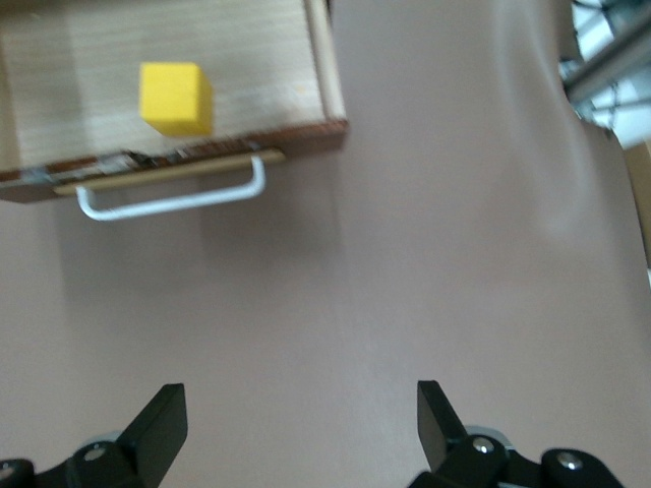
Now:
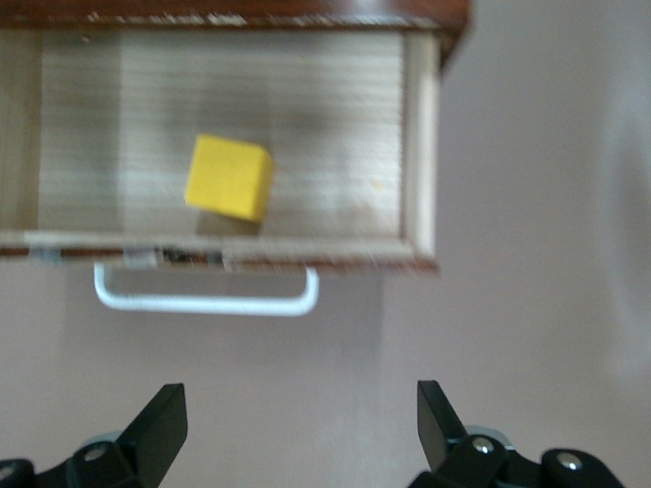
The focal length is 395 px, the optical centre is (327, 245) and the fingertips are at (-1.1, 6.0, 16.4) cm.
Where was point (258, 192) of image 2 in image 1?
[199, 100]
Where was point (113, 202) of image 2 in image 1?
[84, 145]
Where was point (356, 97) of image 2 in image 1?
[268, 22]
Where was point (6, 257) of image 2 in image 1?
[2, 182]
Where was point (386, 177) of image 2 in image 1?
[305, 81]
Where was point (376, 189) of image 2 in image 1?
[299, 93]
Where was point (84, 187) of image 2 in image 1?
[58, 138]
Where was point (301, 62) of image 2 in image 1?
[219, 3]
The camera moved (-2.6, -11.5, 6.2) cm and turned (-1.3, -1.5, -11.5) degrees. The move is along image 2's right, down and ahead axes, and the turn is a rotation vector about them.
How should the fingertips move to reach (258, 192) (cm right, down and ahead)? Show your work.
Same point in image 1: (199, 100)
Lens distortion: small
Corrected for the turn = (199, 100) rotated by (1.3, 1.5, 11.5) degrees = (241, 69)
Parallax in y = 69 - 192 = -123 px
Pixels from centre = 69 - 245 = -176 px
Depth = (focal length * move down - pixels from centre * move ahead) / parallax = (395 * (-11.5) - (-176) * 6.2) / (-123) = (-4542.5 - (-1091.2)) / (-123) = -3451.3 / (-123) = 28.1 cm
Right of the camera = (x - centre x) * depth / focal length = (258 - 327) * 28.1 / 395 = -4.9 cm
Down from the camera = (y - centre y) * depth / focal length = (192 - 245) * 28.1 / 395 = -3.8 cm
Offset = (right, down, depth) - fingertips = (-4.9, -3.8, 28.1) - (-1.1, 6.0, 16.4) = (-3.8, -9.8, 11.7) cm
Would the fingertips close on that exact spot? no
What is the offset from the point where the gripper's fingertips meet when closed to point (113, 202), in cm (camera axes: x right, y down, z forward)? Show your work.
Same point in image 1: (84, 145)
Lens distortion: small
Corrected for the turn = (84, 145) rotated by (1.3, 1.5, 11.5) degrees = (122, 92)
Parallax in y = 92 - 202 = -110 px
Pixels from centre = 92 - 245 = -153 px
Depth = (focal length * move down - pixels from centre * move ahead) / parallax = (395 * (-11.5) - (-153) * 6.2) / (-110) = (-4542.5 - (-948.6)) / (-110) = -3593.9 / (-110) = 32.7 cm
Right of the camera ~ -18.0 cm
Down from the camera ~ -3.6 cm
Offset = (right, down, depth) - fingertips = (-18.0, -3.6, 32.7) - (-1.1, 6.0, 16.4) = (-16.9, -9.6, 16.3) cm
Would the fingertips close on that exact spot? no
